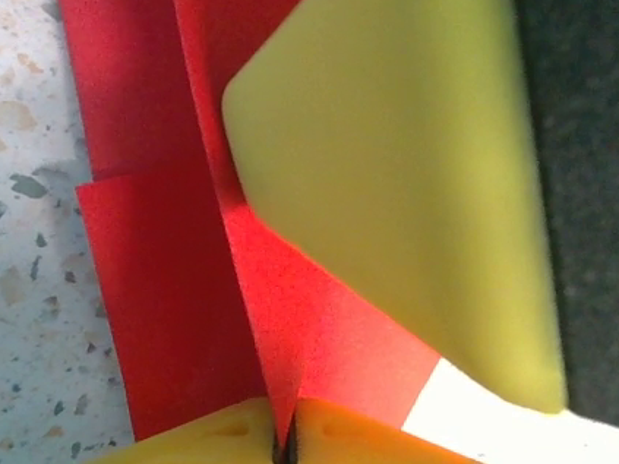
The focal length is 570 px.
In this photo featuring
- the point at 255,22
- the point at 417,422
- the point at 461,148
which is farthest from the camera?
the point at 417,422

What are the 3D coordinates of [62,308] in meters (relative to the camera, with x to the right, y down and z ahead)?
(-0.038, 0.012, 0.085)

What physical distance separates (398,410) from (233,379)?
0.035 metres

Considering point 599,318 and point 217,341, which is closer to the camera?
point 599,318

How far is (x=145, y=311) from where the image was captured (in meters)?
0.085

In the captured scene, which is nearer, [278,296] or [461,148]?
[461,148]

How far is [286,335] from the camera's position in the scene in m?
0.077

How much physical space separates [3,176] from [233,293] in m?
0.038

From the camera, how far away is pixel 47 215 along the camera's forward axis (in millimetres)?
83

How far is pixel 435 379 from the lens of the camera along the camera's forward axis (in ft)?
0.364

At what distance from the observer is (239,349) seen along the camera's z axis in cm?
8.8

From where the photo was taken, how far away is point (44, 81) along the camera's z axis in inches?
3.21

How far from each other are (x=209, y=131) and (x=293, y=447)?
4.2 cm

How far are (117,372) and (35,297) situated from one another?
0.017 metres

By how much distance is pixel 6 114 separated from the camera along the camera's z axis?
3.15 inches

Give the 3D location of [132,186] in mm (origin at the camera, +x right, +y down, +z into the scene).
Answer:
(-26, -7, 83)

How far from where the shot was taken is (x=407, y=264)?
4.3 centimetres

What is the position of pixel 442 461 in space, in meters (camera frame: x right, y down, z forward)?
(0.016, 0.028, 0.070)

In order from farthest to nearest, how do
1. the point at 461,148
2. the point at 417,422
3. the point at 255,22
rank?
the point at 417,422 → the point at 255,22 → the point at 461,148

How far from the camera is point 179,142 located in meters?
0.084

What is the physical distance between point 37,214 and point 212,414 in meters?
0.039

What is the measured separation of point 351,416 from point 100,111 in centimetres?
5.7
